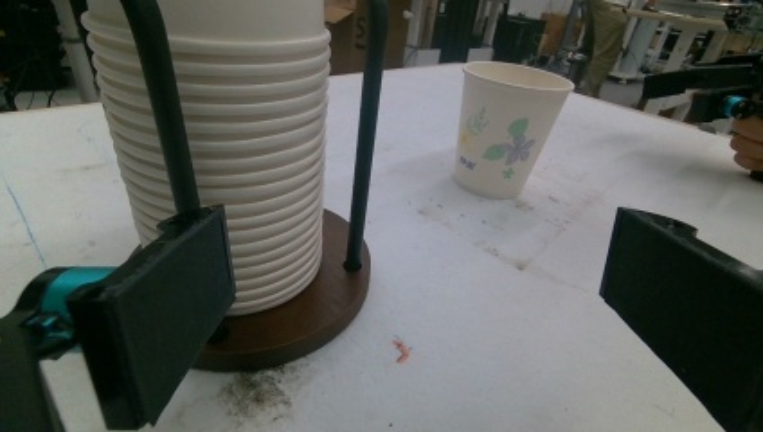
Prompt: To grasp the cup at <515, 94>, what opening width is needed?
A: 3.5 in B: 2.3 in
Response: B: 2.3 in

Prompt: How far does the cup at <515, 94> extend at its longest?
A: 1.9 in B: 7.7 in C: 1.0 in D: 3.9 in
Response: D: 3.9 in

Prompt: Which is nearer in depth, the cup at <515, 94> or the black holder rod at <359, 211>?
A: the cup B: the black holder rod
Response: B: the black holder rod

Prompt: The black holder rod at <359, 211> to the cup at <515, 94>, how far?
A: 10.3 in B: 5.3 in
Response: B: 5.3 in

